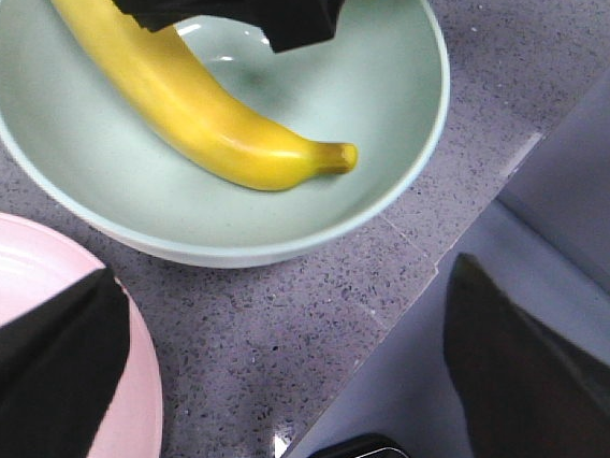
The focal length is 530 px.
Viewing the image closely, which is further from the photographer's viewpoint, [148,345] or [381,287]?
[381,287]

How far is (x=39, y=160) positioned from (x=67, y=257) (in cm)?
7.0

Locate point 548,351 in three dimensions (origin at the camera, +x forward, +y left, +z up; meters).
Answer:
(0.081, -0.037, -0.018)

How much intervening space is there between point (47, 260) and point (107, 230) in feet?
0.286

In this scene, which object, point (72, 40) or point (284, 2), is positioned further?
point (72, 40)

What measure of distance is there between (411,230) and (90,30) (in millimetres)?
197

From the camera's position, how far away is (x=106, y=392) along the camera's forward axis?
0.332 ft

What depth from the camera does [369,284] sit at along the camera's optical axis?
292mm

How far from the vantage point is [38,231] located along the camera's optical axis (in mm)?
243

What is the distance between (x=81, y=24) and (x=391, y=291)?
20.2 centimetres

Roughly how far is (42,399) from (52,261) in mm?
185

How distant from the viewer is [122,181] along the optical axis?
255mm

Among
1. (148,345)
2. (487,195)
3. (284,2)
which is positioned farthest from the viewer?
(487,195)

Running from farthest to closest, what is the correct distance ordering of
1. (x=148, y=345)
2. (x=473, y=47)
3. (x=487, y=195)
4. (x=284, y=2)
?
(x=473, y=47) > (x=487, y=195) > (x=148, y=345) > (x=284, y=2)

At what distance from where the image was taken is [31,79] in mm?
218

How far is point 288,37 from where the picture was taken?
0.159 meters

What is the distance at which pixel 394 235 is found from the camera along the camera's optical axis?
30.5cm

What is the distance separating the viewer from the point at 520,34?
15.19 inches

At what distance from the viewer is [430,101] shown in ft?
0.758

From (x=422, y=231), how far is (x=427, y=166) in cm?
4.5

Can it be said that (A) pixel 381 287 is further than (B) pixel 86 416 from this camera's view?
Yes

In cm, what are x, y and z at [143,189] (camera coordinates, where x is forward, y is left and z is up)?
(26.2, 8.0, 2.0)

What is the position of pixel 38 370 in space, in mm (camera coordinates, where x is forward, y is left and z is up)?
(77, 38, -20)
